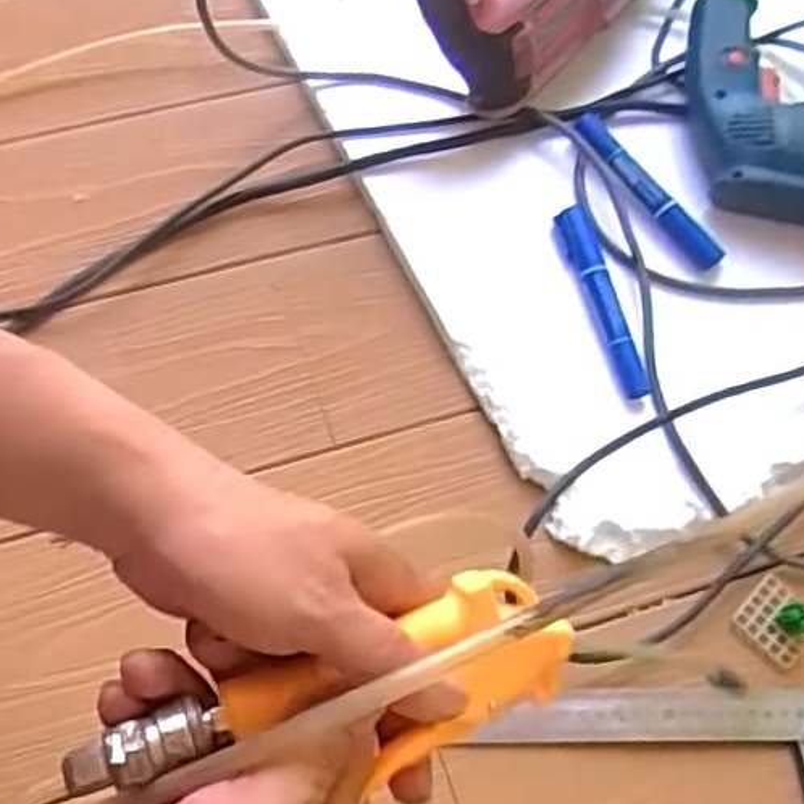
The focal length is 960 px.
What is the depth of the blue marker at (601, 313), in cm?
66.7
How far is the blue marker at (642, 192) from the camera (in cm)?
71.1
